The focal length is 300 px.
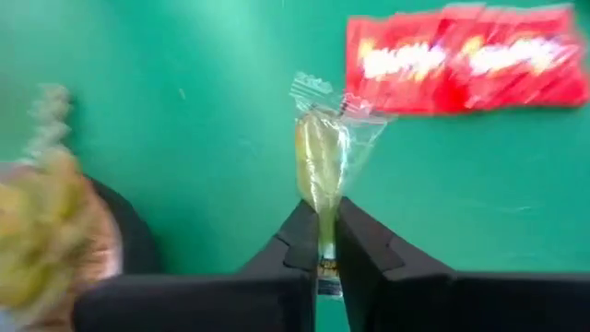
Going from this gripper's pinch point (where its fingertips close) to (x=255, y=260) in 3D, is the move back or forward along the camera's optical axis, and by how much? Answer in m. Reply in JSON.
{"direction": "back", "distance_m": 0.045}

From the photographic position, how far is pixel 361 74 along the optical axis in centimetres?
19.6

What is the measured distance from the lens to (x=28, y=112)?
0.711 feet

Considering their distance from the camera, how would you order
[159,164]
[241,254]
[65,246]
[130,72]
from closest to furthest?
[65,246] < [241,254] < [159,164] < [130,72]

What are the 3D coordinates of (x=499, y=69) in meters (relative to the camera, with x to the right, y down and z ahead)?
(0.126, -0.058, 0.182)

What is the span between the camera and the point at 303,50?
0.211 meters

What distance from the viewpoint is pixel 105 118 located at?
0.686 ft

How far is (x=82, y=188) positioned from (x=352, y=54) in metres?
0.171

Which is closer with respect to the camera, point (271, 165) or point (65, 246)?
point (65, 246)

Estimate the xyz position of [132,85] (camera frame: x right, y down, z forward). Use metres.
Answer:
(-0.117, -0.057, 0.216)

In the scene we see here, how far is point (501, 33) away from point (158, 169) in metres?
0.238

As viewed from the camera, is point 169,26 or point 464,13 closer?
point 464,13

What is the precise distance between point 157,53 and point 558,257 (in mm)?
283

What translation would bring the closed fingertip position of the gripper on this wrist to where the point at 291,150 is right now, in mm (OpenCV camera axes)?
(-12, -27, 79)

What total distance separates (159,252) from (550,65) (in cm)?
26.0

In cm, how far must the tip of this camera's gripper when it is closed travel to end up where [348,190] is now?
7.0

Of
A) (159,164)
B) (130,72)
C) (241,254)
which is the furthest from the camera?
(130,72)

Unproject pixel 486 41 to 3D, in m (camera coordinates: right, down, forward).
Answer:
(0.123, -0.079, 0.190)

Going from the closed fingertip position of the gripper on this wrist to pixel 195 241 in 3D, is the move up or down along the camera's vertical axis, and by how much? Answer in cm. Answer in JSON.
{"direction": "down", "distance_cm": 2.7}

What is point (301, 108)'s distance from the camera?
0.197 m

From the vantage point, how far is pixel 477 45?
18.9 centimetres

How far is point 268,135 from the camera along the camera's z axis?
194 mm

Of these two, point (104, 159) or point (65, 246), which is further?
point (104, 159)

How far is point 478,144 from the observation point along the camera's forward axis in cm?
17.9

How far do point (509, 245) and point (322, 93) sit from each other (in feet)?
0.455

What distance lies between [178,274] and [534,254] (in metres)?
0.195

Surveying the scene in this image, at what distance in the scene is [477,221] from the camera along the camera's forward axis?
16.5cm
